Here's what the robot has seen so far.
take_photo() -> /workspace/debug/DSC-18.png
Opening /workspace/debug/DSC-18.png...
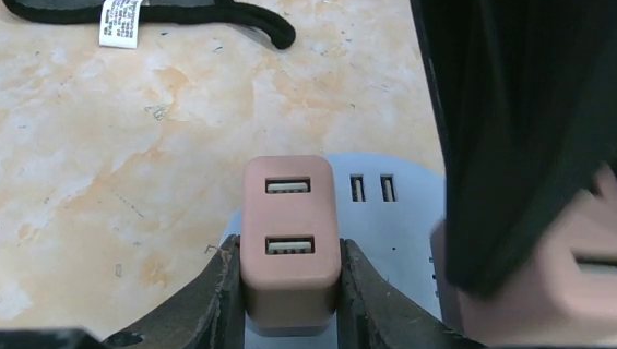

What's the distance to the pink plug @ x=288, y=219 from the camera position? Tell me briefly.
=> I'd estimate 0.122 m.
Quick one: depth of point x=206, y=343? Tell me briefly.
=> Somewhere near 0.072 m.
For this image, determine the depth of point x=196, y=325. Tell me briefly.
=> Roughly 0.078 m.
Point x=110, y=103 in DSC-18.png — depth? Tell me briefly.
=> 0.238 m or so.
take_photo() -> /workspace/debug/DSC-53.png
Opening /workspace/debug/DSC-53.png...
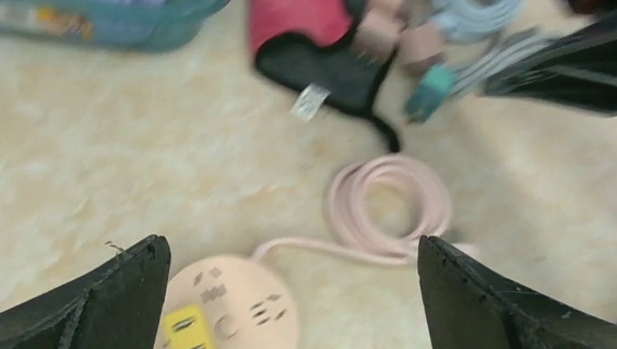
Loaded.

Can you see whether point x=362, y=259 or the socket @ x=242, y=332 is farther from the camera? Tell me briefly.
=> The farther one is point x=362, y=259.
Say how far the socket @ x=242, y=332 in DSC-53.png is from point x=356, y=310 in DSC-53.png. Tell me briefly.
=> They're about 0.105 m apart.
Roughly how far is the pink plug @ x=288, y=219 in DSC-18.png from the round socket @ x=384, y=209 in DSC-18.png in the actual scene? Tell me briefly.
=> It's about 0.069 m.
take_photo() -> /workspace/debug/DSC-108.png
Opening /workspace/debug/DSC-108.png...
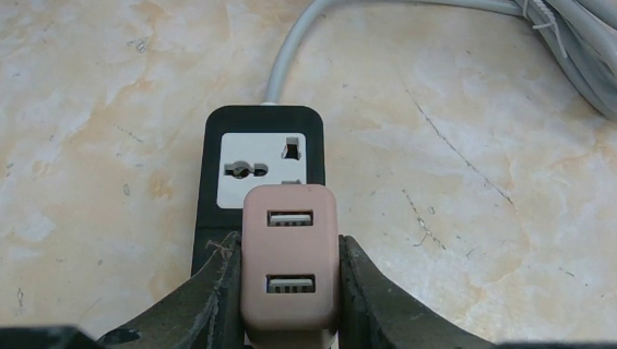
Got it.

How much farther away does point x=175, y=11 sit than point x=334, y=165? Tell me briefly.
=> The gap is 0.044 m.
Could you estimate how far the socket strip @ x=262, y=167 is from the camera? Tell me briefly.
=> The depth is 0.184 m.
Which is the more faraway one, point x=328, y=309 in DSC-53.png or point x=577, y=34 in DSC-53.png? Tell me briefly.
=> Probably point x=328, y=309 in DSC-53.png.
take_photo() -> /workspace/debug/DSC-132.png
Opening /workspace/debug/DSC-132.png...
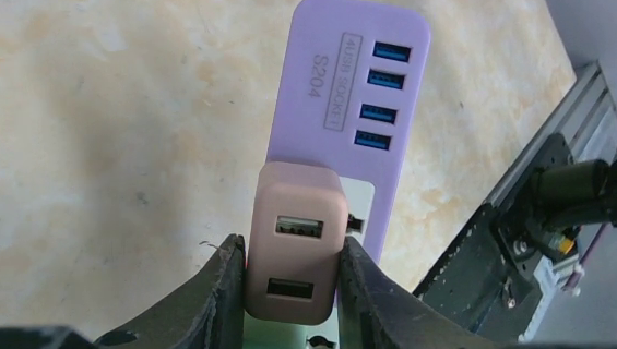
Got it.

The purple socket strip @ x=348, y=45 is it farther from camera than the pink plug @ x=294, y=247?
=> yes
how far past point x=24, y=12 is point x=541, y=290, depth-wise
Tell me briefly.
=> The gap is 0.250 m.
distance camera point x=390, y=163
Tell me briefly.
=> Around 0.169 m.
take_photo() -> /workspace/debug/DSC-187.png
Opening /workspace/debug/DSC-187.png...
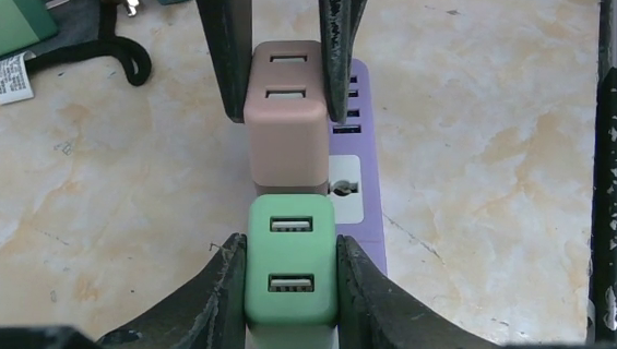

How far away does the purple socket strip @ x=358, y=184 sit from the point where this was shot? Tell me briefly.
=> Roughly 0.196 m.
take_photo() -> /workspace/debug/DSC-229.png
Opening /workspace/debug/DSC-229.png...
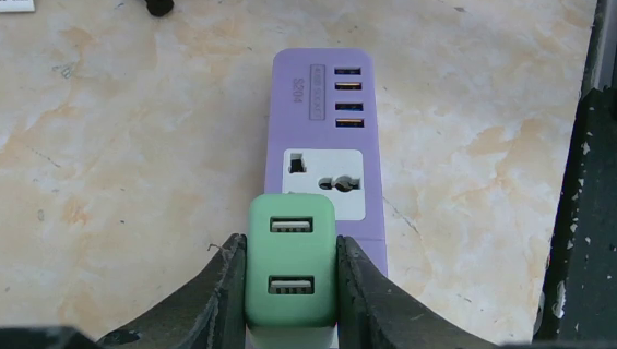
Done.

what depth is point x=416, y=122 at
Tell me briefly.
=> 0.261 m, roughly.
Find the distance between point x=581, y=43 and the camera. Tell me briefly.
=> The depth is 0.313 m.
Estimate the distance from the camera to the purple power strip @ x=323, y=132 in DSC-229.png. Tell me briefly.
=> 0.210 m.
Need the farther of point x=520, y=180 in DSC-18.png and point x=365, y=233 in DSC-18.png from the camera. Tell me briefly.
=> Point x=365, y=233 in DSC-18.png is further.
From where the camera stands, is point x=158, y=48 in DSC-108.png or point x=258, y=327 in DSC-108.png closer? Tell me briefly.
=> Point x=258, y=327 in DSC-108.png is the nearer one.
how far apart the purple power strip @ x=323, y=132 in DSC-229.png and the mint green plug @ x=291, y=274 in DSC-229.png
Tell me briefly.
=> About 0.095 m apart.
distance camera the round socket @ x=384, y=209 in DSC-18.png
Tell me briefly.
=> About 0.182 m from the camera.
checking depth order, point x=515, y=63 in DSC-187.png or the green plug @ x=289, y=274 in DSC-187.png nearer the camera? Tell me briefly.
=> That's the green plug @ x=289, y=274 in DSC-187.png.
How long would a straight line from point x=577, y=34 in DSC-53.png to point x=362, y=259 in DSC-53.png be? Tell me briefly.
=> That's roughly 0.240 m.
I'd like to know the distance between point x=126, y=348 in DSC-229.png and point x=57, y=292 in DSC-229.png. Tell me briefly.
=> Around 0.150 m, point to point.
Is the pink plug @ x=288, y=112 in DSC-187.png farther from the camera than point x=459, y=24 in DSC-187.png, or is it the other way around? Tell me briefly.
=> The more distant is point x=459, y=24 in DSC-187.png.
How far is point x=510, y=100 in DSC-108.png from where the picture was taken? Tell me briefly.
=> Roughly 0.243 m.
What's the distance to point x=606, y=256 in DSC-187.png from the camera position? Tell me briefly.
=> Maybe 0.206 m.
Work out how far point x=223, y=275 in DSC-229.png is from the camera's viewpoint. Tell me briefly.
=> 0.107 m, roughly.
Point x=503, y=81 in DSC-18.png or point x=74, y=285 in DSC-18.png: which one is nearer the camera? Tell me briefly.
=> Point x=503, y=81 in DSC-18.png, it seems.
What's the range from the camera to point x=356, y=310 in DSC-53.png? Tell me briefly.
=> I'd say 0.396 m.
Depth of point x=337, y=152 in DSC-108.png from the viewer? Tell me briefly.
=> It's roughly 0.224 m from the lens.
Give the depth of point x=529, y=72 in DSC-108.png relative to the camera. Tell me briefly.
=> Roughly 0.252 m from the viewpoint.
